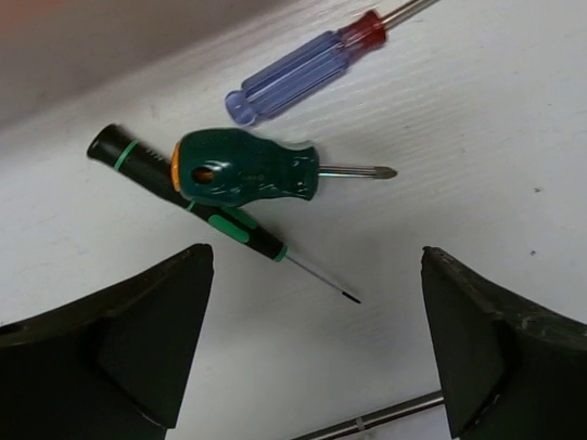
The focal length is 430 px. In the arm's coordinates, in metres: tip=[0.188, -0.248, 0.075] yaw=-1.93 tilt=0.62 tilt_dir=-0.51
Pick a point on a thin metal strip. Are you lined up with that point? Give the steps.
Thin metal strip: pixel (349, 425)
Going straight down, the gripper lands at: (307, 207)
Error right in the picture ≈ 0.023 m
Error up in the picture ≈ -0.138 m
Picture right, in the arm's axes = (cos(yaw), sin(yaw)) = (cos(-1.93), sin(-1.93)) = (-0.352, -0.936)
Picture up, in the arm's axes = (-sin(yaw), cos(yaw)) = (0.936, -0.352)
Move = error right * picture right + error up * picture up = 0.023 * (-0.352, -0.936) + (-0.138) * (0.936, -0.352) = (-0.137, 0.027) m
Goal = tip + move = (0.188, -0.248) + (-0.137, 0.027) = (0.051, -0.221) m
Length of the move = sqrt((-0.137)^2 + 0.027^2) = 0.140 m
Lined up (within 0.02 m)? 0.140 >= 0.02, so no
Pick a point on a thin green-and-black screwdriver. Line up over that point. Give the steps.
Thin green-and-black screwdriver: pixel (232, 227)
Going straight down, the gripper lands at: (307, 207)
Error right in the picture ≈ -0.035 m
Error up in the picture ≈ -0.004 m
Picture right, in the arm's axes = (cos(yaw), sin(yaw)) = (cos(-1.93), sin(-1.93)) = (-0.352, -0.936)
Picture up, in the arm's axes = (-sin(yaw), cos(yaw)) = (0.936, -0.352)
Move = error right * picture right + error up * picture up = -0.035 * (-0.352, -0.936) + (-0.004) * (0.936, -0.352) = (0.009, 0.034) m
Goal = tip + move = (0.188, -0.248) + (0.009, 0.034) = (0.197, -0.214) m
Length of the move = sqrt(0.009^2 + 0.034^2) = 0.035 m
Lined up already (within 0.02 m)? 0.035 >= 0.02, so no
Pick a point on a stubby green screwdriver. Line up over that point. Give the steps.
Stubby green screwdriver: pixel (246, 168)
Going straight down, the gripper lands at: (307, 207)
Error right in the picture ≈ -0.025 m
Error up in the picture ≈ 0.026 m
Picture right, in the arm's axes = (cos(yaw), sin(yaw)) = (cos(-1.93), sin(-1.93)) = (-0.352, -0.936)
Picture up, in the arm's axes = (-sin(yaw), cos(yaw)) = (0.936, -0.352)
Move = error right * picture right + error up * picture up = -0.025 * (-0.352, -0.936) + 0.026 * (0.936, -0.352) = (0.033, 0.014) m
Goal = tip + move = (0.188, -0.248) + (0.033, 0.014) = (0.221, -0.234) m
Length of the move = sqrt(0.033^2 + 0.014^2) = 0.036 m
Lined up already (within 0.02 m)? 0.036 >= 0.02, so no
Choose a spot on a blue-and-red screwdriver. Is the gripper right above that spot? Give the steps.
Blue-and-red screwdriver: pixel (307, 64)
Going straight down, the gripper lands at: (307, 207)
Error right in the picture ≈ 0.001 m
Error up in the picture ≈ 0.066 m
Picture right, in the arm's axes = (cos(yaw), sin(yaw)) = (cos(-1.93), sin(-1.93)) = (-0.352, -0.936)
Picture up, in the arm's axes = (-sin(yaw), cos(yaw)) = (0.936, -0.352)
Move = error right * picture right + error up * picture up = 0.001 * (-0.352, -0.936) + 0.066 * (0.936, -0.352) = (0.061, -0.024) m
Goal = tip + move = (0.188, -0.248) + (0.061, -0.024) = (0.249, -0.272) m
Length of the move = sqrt(0.061^2 + (-0.024)^2) = 0.066 m
Lined up (within 0.02 m)? 0.066 >= 0.02, so no
